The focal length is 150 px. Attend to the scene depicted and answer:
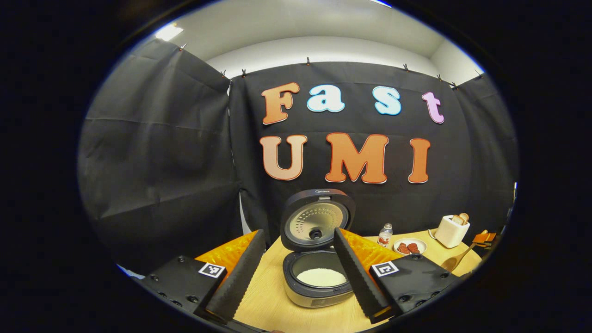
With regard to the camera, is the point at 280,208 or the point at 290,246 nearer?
the point at 290,246

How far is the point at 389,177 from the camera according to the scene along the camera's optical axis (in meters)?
0.743

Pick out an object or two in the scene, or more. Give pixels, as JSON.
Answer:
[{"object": "ceiling light panel", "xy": [169, 32]}]

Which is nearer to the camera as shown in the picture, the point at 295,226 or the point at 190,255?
the point at 295,226

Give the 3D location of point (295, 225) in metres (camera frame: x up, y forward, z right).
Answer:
(-0.193, 0.413, 0.001)

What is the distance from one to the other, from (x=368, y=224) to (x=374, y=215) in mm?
76

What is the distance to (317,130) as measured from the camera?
0.853 meters

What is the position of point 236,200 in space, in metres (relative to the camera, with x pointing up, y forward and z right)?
(-0.282, 1.035, -0.448)

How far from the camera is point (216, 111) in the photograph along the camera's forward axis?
88.8 centimetres

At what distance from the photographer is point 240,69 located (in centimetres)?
100.1

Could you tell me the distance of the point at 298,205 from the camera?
14.66 inches

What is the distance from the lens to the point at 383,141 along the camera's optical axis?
736mm

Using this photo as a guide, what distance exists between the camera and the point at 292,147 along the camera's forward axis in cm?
90.7

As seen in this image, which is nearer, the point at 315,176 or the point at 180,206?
the point at 180,206

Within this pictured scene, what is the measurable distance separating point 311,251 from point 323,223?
5.15 inches

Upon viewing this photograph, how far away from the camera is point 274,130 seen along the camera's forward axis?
0.943 meters

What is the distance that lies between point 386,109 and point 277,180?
892 millimetres

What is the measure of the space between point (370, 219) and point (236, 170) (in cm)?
101.4
